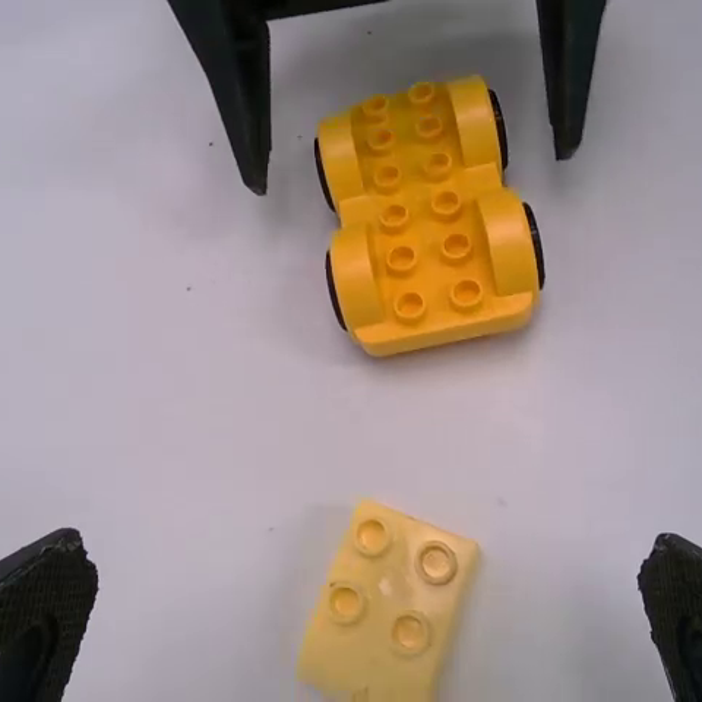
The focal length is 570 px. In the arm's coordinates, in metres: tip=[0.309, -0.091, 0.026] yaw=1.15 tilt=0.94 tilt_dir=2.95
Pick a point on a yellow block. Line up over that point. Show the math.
Yellow block: at (380, 629)
Going straight down, the gripper lands at: (422, 583)
Error right in the image ≈ -0.011 m
Error up in the image ≈ -0.010 m
Image right, in the arm's axes = (cos(yaw), sin(yaw)) = (cos(1.15), sin(1.15)) = (0.408, 0.913)
Image up, in the arm's axes = (-sin(yaw), cos(yaw)) = (-0.913, 0.408)
Move = error right × image right + error up × image up = -0.011 × (0.408, 0.913) + (-0.010) × (-0.913, 0.408) = (0.005, -0.014) m
Target = tip + move = (0.309, -0.091) + (0.005, -0.014) = (0.314, -0.105) m
Length of the move = √(0.005² + (-0.014)²) = 0.015 m
Lined up already (within 0.02 m)? 0.015 < 0.02, so yes
